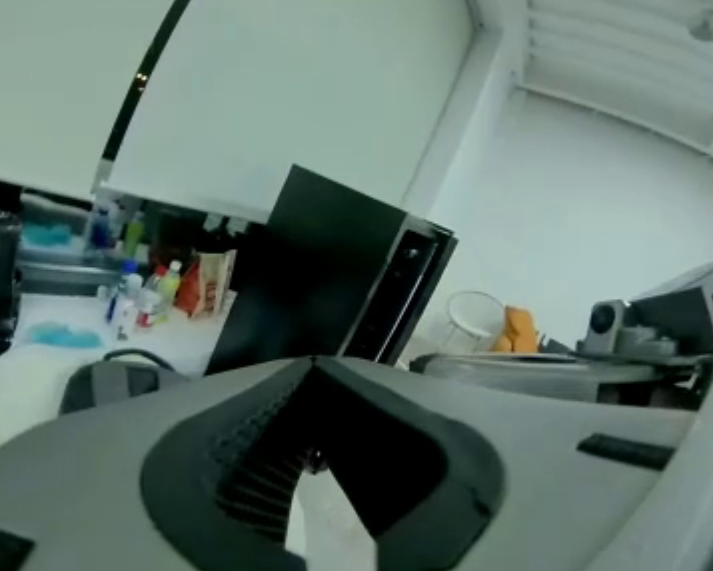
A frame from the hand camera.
### I need to know: is the surface at (486, 310) over 5 feet from the camera?
Yes.

### In the actual world, the surface at (380, 158) is how far from the surface at (338, 170) in feet? A rough figure will do. Reply in plain English.
The surface at (380, 158) and the surface at (338, 170) sit about 1 foot from each other.

### Quick one: the surface at (500, 152) or the surface at (380, 158), which is farther out from the camera? Reply in plain English.
In terms of distance to the camera, between the surface at (380, 158) and the surface at (500, 152) the larger belongs to the surface at (500, 152).

